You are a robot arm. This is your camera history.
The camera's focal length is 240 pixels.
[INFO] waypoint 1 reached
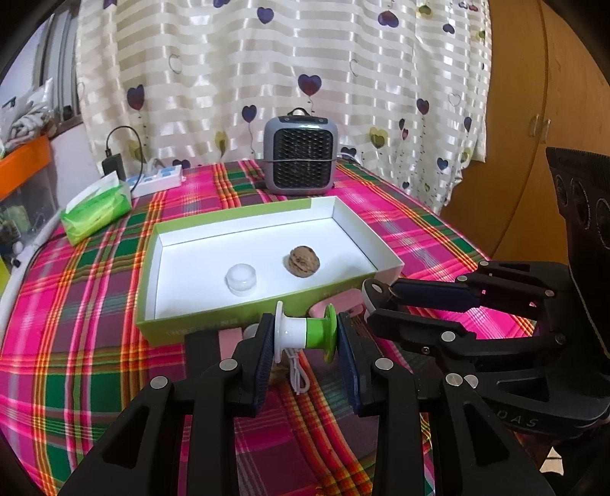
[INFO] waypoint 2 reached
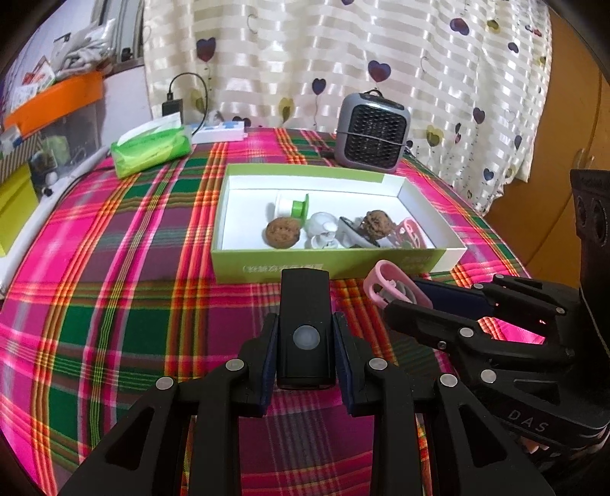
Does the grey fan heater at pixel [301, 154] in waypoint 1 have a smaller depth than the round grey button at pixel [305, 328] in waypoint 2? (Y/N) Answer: N
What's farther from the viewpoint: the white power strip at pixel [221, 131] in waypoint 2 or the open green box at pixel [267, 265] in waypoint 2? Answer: white power strip
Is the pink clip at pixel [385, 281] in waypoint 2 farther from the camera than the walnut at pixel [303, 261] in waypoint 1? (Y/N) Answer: N
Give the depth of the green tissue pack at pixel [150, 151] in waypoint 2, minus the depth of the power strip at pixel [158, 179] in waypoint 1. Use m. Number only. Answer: -0.096
